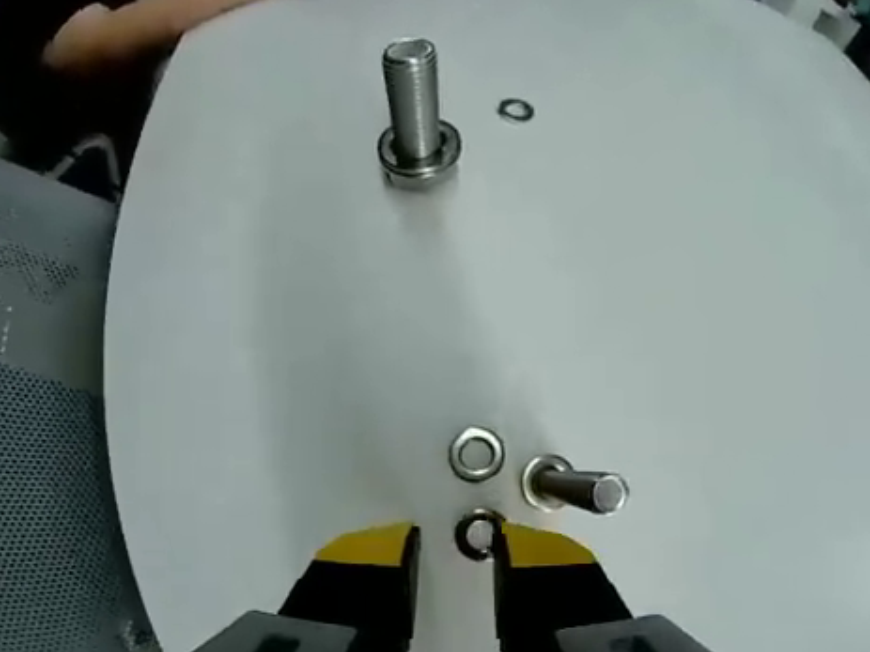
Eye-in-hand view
- To keep the loose bolt seen at 572,487 in view, which half of the photo should you cover, the right or left?
= left
- Is the loose bolt seen at 572,487's pixel x-coordinate less than half the image width?
= no
- If the robot must leave behind whichever item appears nearer the bottom of the photo, which of the loose bolt seen at 572,487 or the tiny washer seen at 515,109 does it take?
= the tiny washer
- Working up from the photo's lower edge, would the small dark washer seen at 476,536 be met sooner than the tiny washer seen at 515,109?
= yes
